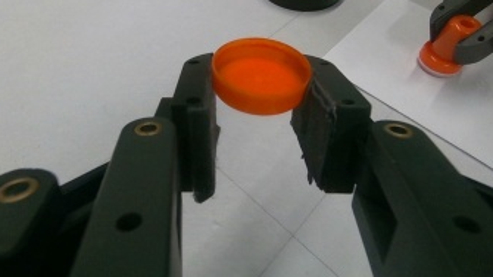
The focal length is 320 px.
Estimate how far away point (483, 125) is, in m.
0.181
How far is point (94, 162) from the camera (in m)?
0.163
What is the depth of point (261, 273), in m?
0.135
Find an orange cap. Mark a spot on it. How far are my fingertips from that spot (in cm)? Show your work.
Where the fingertips would meet: pixel (248, 98), depth ~ 10.8 cm
Orange cap: pixel (436, 58), depth ~ 19.6 cm
Forward = object depth - fingertip depth = 19.6 - 10.8 = 8.8 cm
Right of the fingertips ~ 12.0 cm
Down from the fingertips ~ -2.9 cm
Total distance = sqrt(forward**2 + right**2 + down**2) = sqrt(8.8**2 + 12.0**2 + (-2.9)**2) = 15.2 cm
